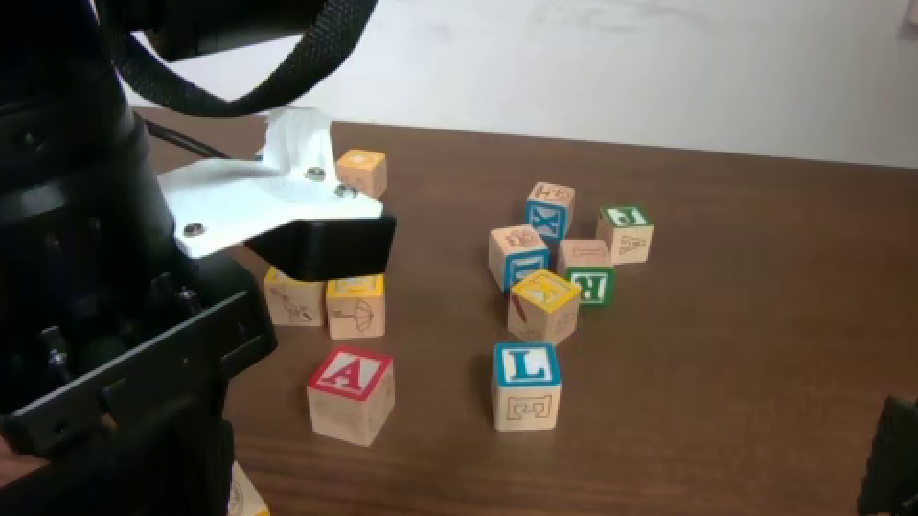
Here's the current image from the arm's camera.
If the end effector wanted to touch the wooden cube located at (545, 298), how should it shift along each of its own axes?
13 millimetres to the right; 121 millimetres down; 226 millimetres forward
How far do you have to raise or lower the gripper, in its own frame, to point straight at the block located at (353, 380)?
120 millimetres down
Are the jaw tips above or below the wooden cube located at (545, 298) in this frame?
below
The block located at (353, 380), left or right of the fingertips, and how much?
77 millimetres to the left
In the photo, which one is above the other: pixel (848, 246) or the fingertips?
pixel (848, 246)
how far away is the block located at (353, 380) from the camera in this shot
285 millimetres
